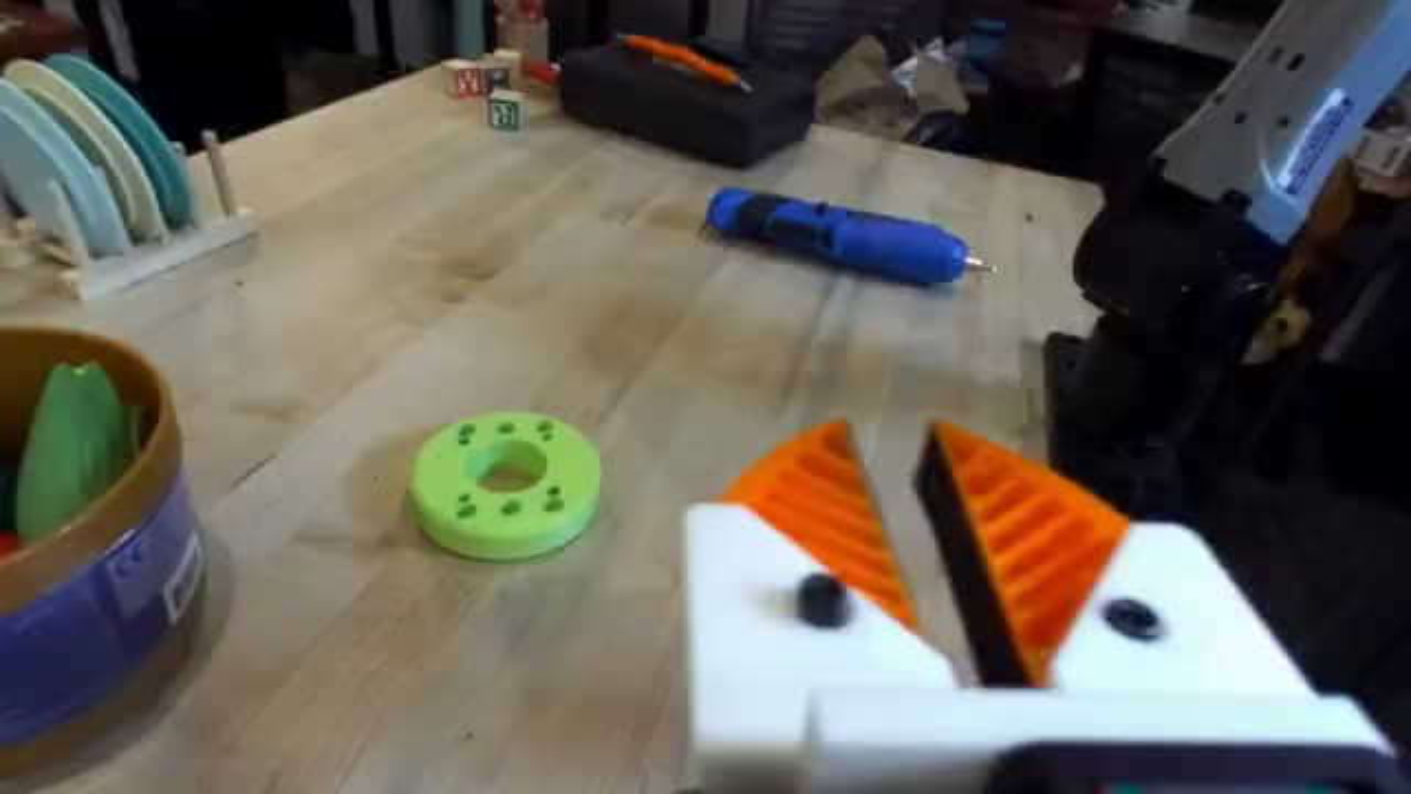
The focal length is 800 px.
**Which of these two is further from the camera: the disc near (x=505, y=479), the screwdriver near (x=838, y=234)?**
That would be the screwdriver.

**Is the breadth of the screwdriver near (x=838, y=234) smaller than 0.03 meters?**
no

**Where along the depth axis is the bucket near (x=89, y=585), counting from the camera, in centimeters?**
Roughly 23.3 centimeters.

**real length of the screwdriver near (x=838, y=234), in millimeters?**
It measures roughly 234 millimeters.

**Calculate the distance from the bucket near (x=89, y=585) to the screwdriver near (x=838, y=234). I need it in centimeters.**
51.4 centimeters or so.

